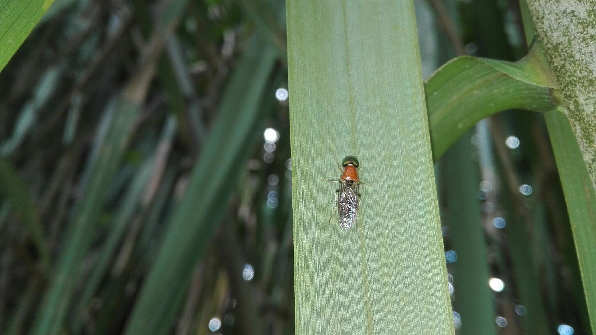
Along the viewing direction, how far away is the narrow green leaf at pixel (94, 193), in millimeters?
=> Maybe 154 mm.
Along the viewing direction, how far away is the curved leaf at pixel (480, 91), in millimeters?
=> Maybe 71 mm.
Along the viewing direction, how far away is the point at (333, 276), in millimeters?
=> Maybe 57 mm.
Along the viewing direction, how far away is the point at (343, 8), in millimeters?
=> Maybe 68 mm.
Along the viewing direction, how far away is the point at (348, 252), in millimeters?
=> Maybe 59 mm.
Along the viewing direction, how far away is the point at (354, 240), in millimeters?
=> Maybe 59 mm.
